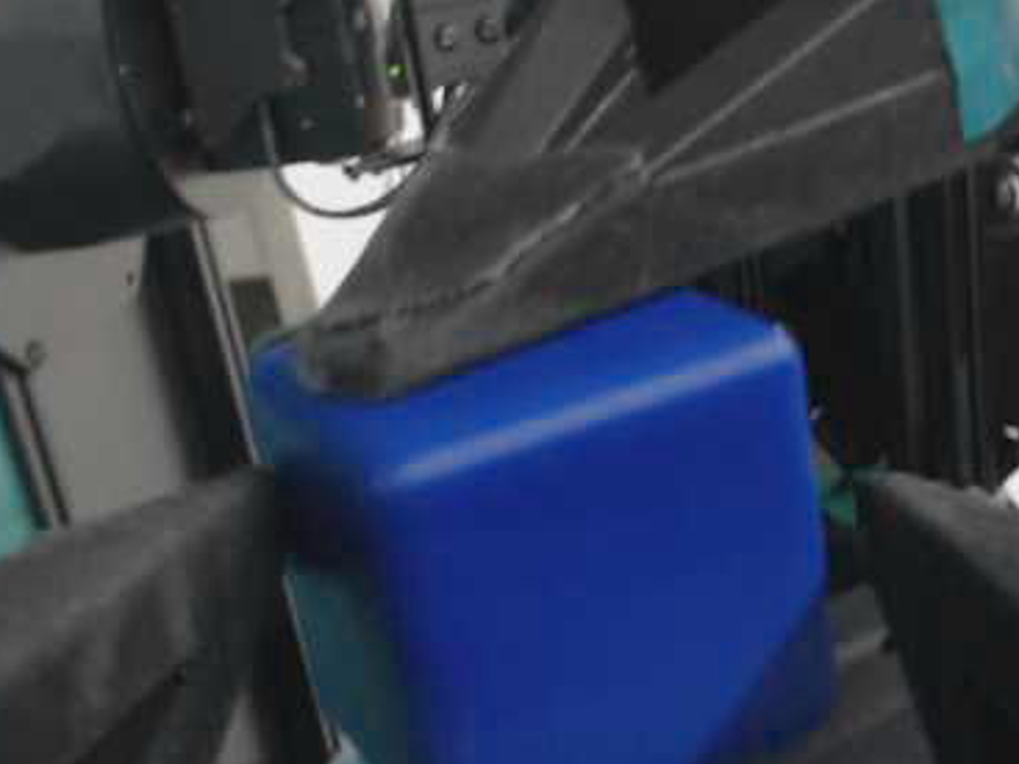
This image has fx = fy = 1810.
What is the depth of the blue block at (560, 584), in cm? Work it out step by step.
Actual span ≈ 4.6 cm
Endpoints: (306, 618), (824, 550)
Span in pixels = √((824 - 306)² + (618 - 550)²) = 522 px
Depth = focal length · actual span / span in pixels = 1810 · 4.6 / 522 = 16.0 cm
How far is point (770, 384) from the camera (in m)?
0.151
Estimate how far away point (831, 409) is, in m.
0.250
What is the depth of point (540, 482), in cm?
14.2
